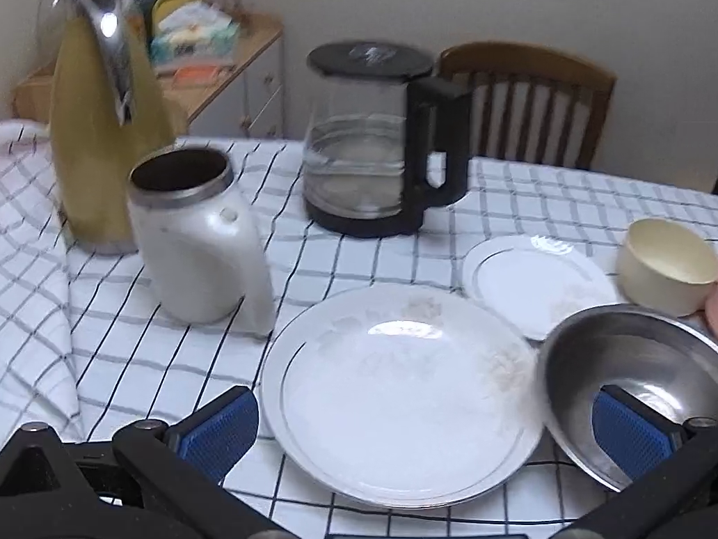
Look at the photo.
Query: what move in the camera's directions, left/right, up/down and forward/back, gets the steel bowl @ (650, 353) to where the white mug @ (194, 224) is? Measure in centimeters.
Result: left by 35.6; up by 10.4; back by 6.6
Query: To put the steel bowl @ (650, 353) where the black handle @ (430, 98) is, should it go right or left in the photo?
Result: left
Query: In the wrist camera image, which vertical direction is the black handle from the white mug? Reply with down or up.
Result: up
